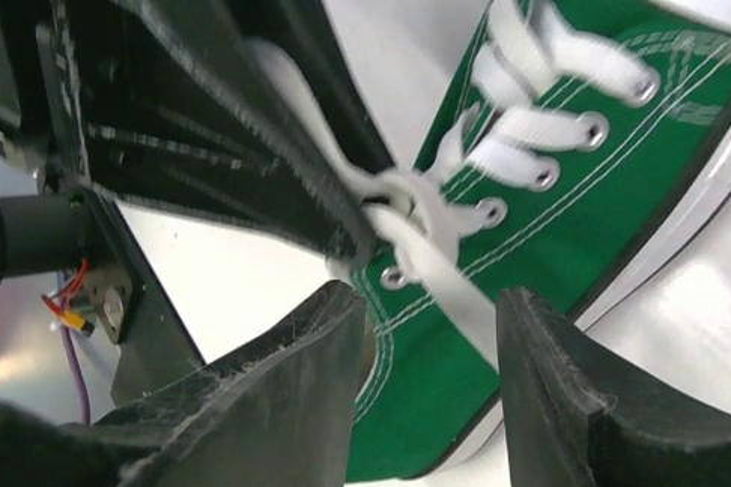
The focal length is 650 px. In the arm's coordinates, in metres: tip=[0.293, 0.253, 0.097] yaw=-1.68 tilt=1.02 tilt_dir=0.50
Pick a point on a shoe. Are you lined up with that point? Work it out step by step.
Shoe: pixel (636, 62)
Going straight down, the gripper lands at: (566, 261)
Offset right in the picture ≈ 0.024 m
Offset up in the picture ≈ 0.055 m
Picture right, in the arm's axes = (cos(yaw), sin(yaw)) = (cos(-1.68), sin(-1.68)) = (-0.109, -0.994)
Picture up, in the arm's axes = (-sin(yaw), cos(yaw)) = (0.994, -0.109)
Move = offset right × picture right + offset up × picture up = 0.024 × (-0.109, -0.994) + 0.055 × (0.994, -0.109) = (0.052, -0.030) m
Target = tip + move = (0.293, 0.253) + (0.052, -0.030) = (0.345, 0.223) m
Length of the move = √(0.052² + (-0.030)²) = 0.060 m
Lined up (within 0.02 m)? 0.060 ≥ 0.02, so no
